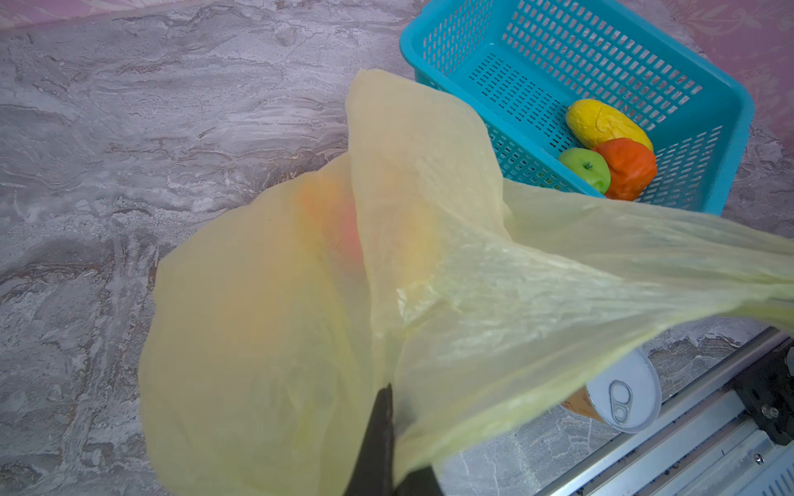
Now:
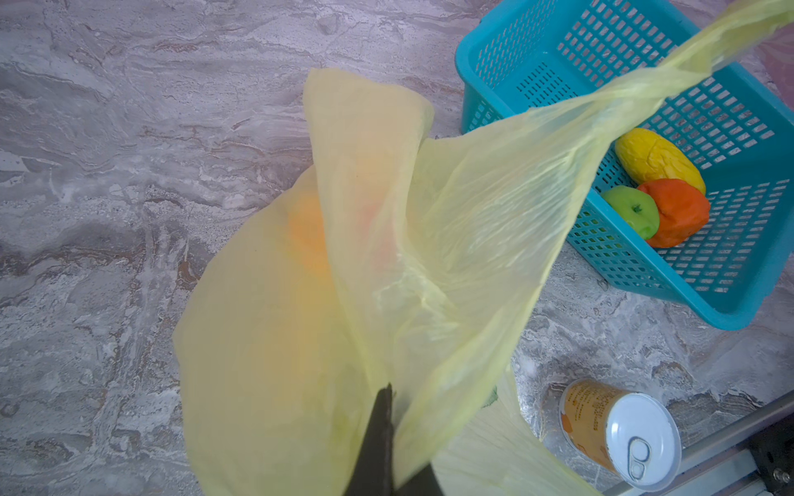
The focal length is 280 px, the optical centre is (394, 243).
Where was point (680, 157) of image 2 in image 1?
[625, 120]
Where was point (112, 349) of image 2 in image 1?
[81, 362]
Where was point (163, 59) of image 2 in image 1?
[127, 81]
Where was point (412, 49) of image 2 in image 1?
[367, 52]
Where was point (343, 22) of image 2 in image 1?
[300, 34]
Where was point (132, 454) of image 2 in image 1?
[106, 467]
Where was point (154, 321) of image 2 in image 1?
[125, 329]
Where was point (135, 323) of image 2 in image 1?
[105, 333]
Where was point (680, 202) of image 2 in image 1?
[628, 157]
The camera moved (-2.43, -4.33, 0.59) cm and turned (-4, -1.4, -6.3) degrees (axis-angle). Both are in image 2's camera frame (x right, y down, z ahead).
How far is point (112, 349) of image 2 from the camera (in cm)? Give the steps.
Same point in image 1: (81, 362)
Lens distortion: small
Without the rotation = (81, 362) rotated by (4, 1.4, 6.3) degrees = (93, 304)
Parallax in y = 304 - 349 = -45 px
Pixels from centre = 304 - 243 = 61 px
Depth = (focal length * move down - pixels from centre * move ahead) / parallax = (280 * (-4.33) - 61 * 0.59) / (-45) = (-1212.4 - 35.99) / (-45) = -1248.39 / (-45) = 27.7 cm
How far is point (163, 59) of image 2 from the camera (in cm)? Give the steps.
Same point in image 1: (127, 81)
Lens distortion: small, but non-square pixels can throw off triangulation
Estimated depth: about 34.5 cm
